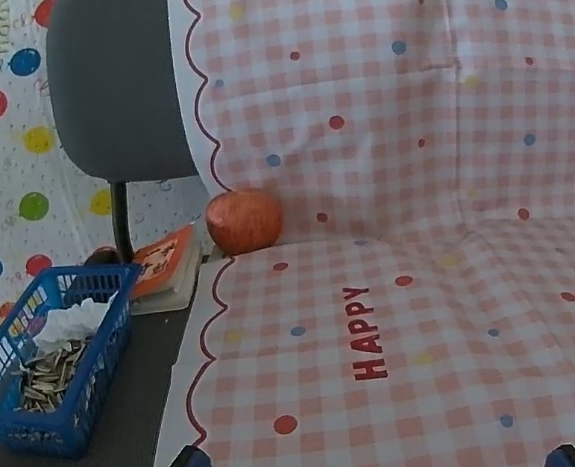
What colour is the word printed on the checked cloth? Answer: Dark red
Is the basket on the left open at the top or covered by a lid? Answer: The basket is open at the top, with no lid on it.
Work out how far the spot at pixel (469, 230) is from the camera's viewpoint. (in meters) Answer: 0.480 metres
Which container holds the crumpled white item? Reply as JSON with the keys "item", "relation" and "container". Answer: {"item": "crumpled white item", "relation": "in", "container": "blue basket"}
